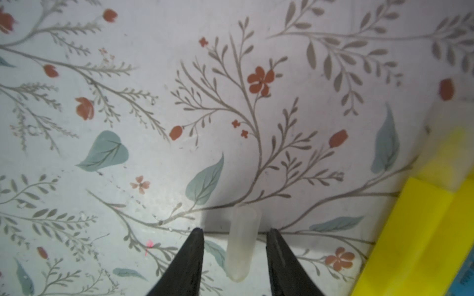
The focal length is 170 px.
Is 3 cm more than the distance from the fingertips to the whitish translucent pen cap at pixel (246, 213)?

Yes.

